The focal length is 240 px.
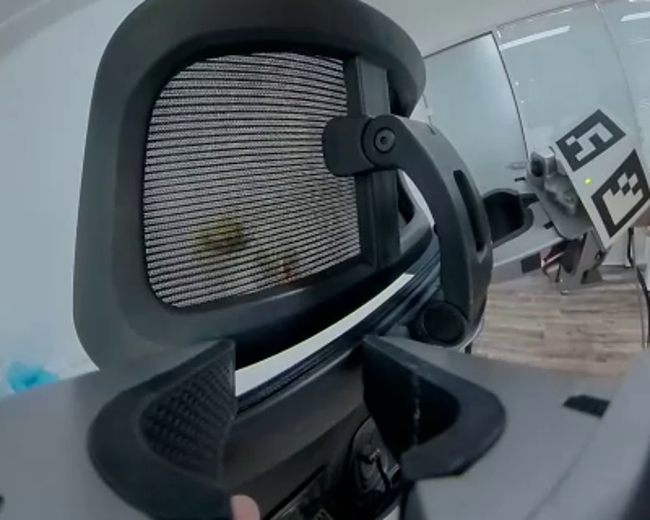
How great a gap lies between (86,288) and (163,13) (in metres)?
0.129

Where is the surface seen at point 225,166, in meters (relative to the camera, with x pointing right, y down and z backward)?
(-0.043, -0.040, -0.095)

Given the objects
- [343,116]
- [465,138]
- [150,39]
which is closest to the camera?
[150,39]

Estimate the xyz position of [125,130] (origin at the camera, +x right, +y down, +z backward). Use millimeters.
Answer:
(-82, -51, -72)

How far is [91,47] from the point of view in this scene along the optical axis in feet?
1.112

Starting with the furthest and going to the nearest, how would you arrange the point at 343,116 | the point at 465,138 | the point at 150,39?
the point at 465,138
the point at 343,116
the point at 150,39

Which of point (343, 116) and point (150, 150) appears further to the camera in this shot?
point (343, 116)

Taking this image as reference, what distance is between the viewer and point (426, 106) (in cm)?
213.2

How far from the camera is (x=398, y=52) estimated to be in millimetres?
106

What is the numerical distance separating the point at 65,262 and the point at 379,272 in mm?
766

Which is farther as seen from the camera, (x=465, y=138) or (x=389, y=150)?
(x=465, y=138)

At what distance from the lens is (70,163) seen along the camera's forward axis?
0.401m

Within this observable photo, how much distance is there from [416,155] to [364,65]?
5.6 centimetres

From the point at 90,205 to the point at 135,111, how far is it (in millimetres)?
46

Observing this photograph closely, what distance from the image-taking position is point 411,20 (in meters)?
1.546

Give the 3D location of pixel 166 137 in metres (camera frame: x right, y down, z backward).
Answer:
(-0.067, -0.050, -0.082)

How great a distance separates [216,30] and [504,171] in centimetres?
270.8

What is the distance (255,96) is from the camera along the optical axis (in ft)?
0.299

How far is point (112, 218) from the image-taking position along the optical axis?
78 millimetres

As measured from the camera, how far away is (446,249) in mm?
112

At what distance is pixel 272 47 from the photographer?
0.083m

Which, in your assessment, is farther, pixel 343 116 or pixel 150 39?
pixel 343 116

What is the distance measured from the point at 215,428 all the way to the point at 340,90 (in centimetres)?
15.5
